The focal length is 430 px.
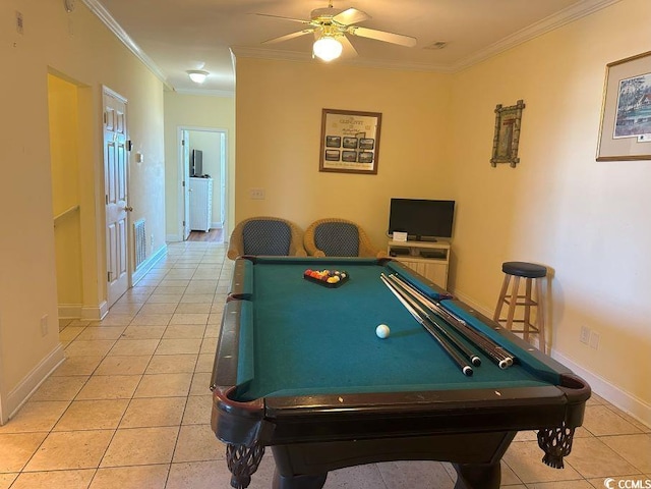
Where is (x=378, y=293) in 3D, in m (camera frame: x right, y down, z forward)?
(0.30, 0.27, 2.41)

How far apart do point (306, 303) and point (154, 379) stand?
132 centimetres

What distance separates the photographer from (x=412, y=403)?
1.21 metres

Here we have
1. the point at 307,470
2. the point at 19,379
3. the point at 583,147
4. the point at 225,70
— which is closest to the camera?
the point at 307,470

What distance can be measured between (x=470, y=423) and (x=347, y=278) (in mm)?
1511

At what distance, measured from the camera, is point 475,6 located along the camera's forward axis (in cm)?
311

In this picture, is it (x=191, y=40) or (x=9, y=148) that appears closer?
(x=9, y=148)

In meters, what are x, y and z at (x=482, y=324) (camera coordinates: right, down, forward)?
(0.67, 0.34, 1.84)

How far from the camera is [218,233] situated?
911cm

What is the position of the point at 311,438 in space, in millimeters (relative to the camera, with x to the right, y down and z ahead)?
(-38, 538, 1208)

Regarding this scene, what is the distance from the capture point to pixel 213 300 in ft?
14.9

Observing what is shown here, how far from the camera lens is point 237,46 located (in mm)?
4398

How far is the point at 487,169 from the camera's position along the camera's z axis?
4207 mm

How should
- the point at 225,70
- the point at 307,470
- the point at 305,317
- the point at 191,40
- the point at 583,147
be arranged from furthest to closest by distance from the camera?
the point at 225,70
the point at 191,40
the point at 583,147
the point at 305,317
the point at 307,470

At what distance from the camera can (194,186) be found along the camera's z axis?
9.04 m

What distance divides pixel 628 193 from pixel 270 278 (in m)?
2.24

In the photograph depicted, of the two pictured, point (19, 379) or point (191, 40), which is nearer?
point (19, 379)

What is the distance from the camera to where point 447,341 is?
5.61 feet

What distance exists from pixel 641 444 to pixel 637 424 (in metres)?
0.22

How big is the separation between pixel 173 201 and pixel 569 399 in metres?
7.53

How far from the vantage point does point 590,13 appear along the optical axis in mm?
2963

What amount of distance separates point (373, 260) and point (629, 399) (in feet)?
5.87

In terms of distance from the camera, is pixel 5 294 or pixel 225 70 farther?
pixel 225 70
